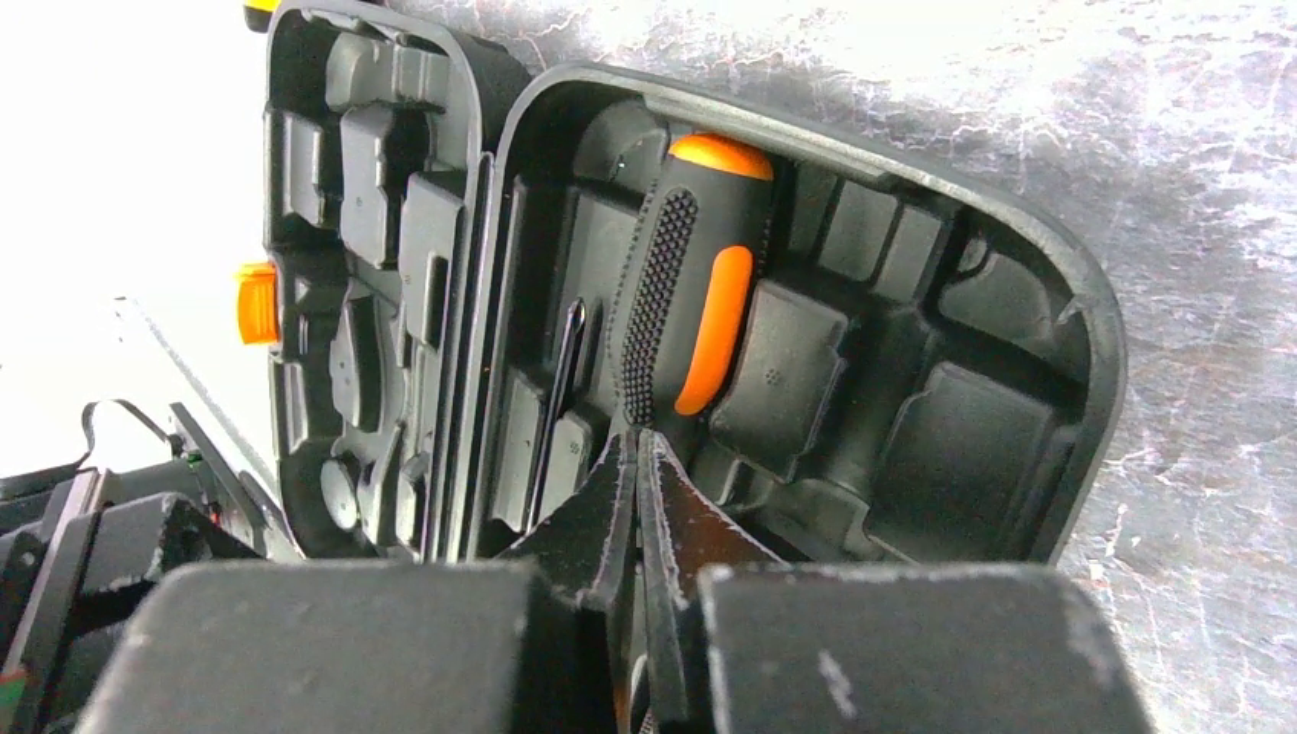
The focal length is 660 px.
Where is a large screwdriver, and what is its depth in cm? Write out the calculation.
Location: (695, 256)
Edge pixels: (624, 264), (746, 300)
Size in the image = sqrt((746 - 624)^2 + (300 - 264)^2) = 127 px
True size: about 2.8 cm
Depth = focal length * true size / size in the image = 660 * 2.8 / 127 = 14.6 cm
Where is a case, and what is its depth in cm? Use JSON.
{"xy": [898, 439], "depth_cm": 11.8}
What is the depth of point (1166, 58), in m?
0.10
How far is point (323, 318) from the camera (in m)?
0.29
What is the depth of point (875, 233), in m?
0.13
